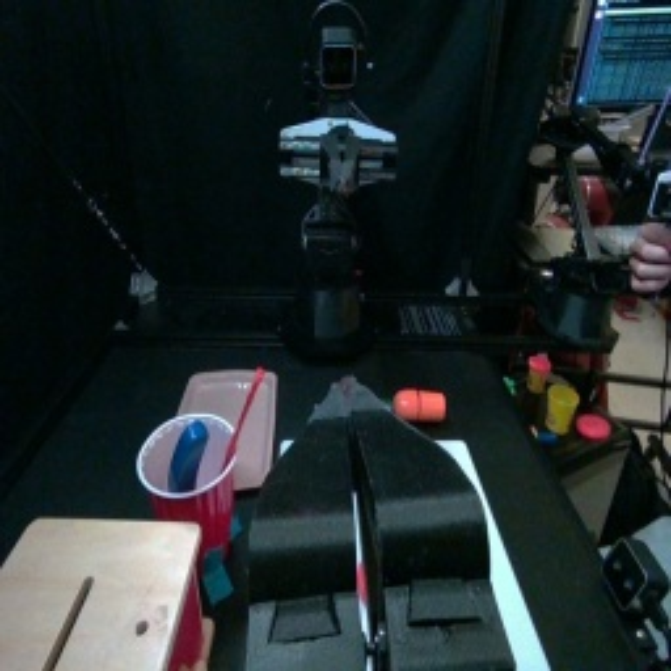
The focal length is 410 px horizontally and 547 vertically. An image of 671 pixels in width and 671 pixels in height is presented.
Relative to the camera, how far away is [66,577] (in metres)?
0.286

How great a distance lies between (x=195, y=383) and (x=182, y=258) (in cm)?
38.9

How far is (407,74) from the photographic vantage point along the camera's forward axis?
80.0 centimetres

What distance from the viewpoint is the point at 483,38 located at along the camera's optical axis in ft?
2.445

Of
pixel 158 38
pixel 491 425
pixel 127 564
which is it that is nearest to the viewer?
pixel 127 564

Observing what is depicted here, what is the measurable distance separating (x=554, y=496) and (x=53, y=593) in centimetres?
50.4

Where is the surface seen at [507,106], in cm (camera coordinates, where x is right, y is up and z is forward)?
(33.8, 34.6, 80.9)

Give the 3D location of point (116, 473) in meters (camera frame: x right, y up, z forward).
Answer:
(-0.280, -0.129, 0.520)

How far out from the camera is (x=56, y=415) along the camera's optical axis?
1.934 ft

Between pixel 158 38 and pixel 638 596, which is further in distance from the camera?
pixel 158 38

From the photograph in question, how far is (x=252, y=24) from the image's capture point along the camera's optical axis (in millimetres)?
790

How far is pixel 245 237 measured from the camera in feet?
3.050

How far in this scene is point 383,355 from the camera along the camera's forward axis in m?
0.698

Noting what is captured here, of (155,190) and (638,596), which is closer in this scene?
(638,596)

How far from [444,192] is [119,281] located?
0.680 m

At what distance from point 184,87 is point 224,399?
1.704 ft

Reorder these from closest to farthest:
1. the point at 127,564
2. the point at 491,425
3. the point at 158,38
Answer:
the point at 127,564 < the point at 491,425 < the point at 158,38

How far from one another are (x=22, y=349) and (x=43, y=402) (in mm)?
67

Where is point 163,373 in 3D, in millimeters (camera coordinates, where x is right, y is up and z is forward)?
(-283, -43, 671)

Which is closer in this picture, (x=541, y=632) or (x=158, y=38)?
(x=541, y=632)

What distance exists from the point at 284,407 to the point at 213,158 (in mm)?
489

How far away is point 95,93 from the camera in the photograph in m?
0.756

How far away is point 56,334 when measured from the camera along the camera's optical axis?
649 millimetres
